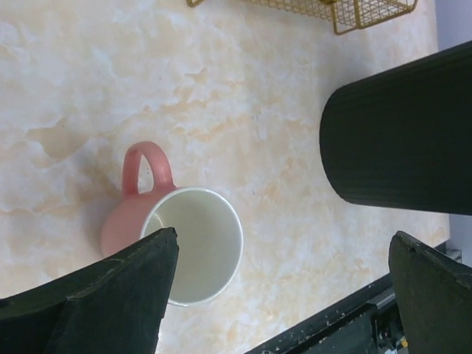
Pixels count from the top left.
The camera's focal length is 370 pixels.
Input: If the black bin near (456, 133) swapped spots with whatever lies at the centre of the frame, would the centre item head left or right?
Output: Right
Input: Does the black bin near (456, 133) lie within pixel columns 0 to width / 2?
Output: No
